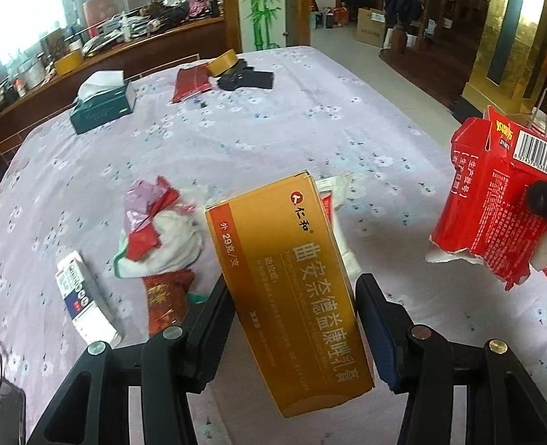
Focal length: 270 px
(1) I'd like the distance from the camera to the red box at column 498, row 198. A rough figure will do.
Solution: Looks like 10 centimetres.
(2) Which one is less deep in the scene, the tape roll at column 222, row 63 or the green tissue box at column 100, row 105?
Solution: The green tissue box is in front.
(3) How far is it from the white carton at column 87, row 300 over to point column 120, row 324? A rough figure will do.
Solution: That's roughly 4 centimetres.
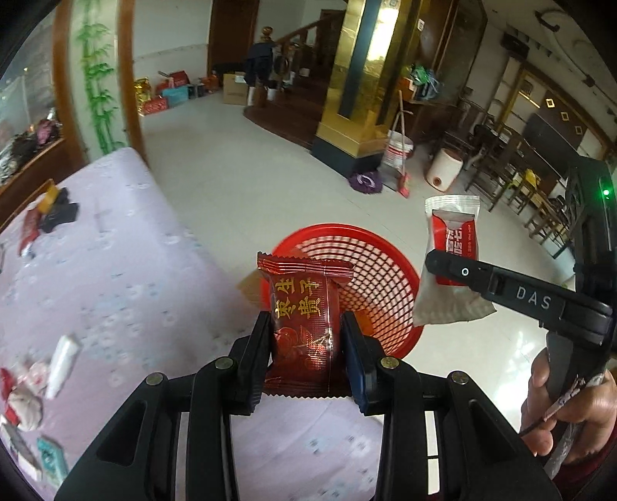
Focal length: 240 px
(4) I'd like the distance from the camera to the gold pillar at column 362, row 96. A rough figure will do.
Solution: Looks like 139 centimetres.
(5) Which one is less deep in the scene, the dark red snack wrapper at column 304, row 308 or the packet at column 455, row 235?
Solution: The dark red snack wrapper is in front.
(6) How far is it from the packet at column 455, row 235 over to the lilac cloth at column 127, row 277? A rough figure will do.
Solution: That's roughly 38 centimetres.
